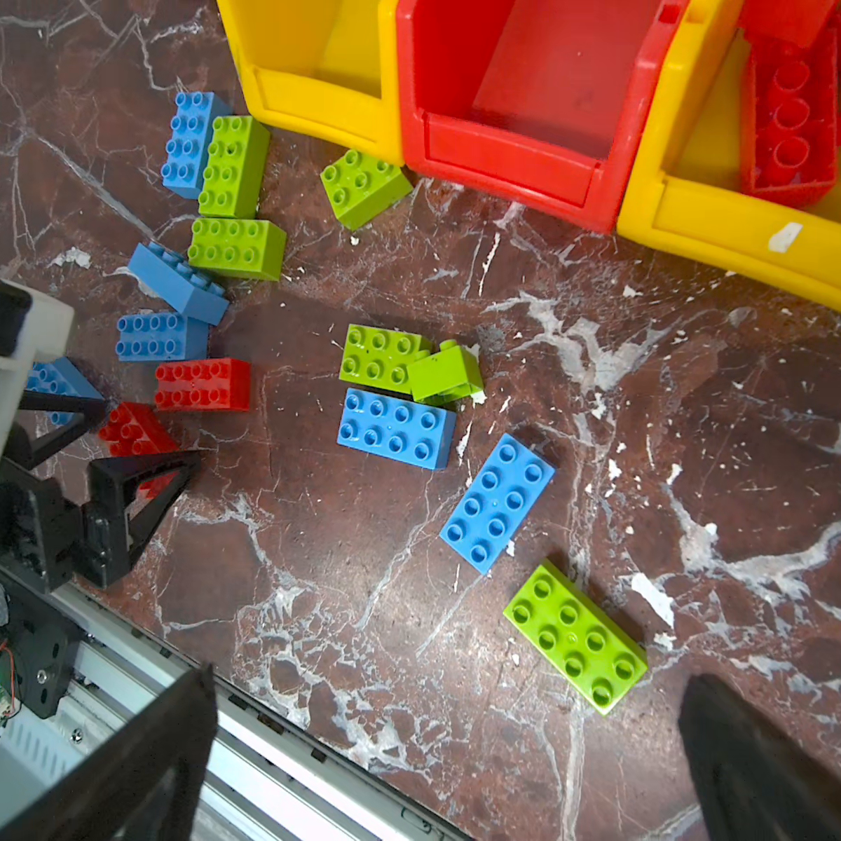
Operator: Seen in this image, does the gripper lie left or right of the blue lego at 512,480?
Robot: Left.
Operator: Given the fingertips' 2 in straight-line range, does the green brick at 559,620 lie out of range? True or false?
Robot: True.
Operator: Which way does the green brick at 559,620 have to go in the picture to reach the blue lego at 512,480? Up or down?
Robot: Up.
